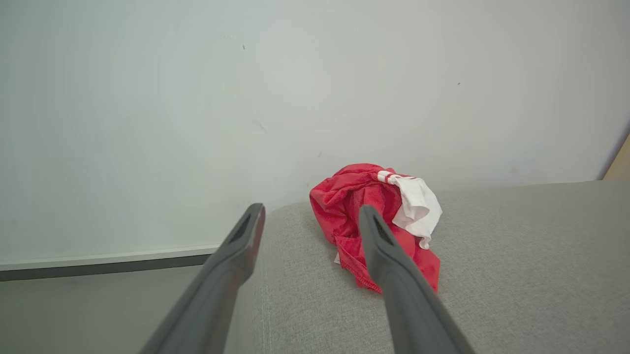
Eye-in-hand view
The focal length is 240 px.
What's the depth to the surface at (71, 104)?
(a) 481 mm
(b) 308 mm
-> a
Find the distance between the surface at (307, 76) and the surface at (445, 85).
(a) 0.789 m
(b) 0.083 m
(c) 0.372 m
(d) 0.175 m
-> c
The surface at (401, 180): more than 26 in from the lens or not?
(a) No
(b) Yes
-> a
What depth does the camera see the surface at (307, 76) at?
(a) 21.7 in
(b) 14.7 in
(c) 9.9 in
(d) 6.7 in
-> a
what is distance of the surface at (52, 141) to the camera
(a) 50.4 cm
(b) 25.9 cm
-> a
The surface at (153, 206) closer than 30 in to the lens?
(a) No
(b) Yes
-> b
